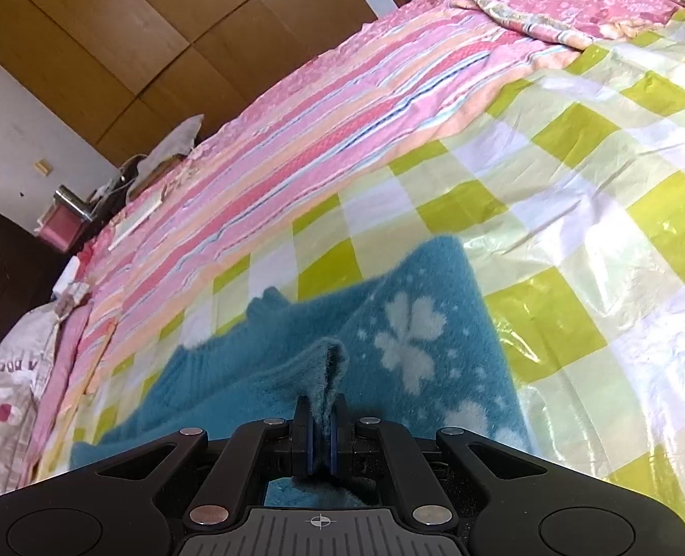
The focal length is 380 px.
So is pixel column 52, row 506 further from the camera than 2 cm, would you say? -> yes
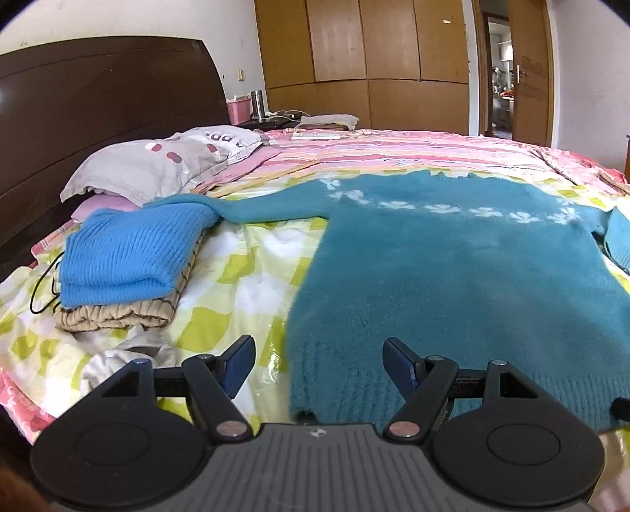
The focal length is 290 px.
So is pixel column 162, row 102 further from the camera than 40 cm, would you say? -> yes
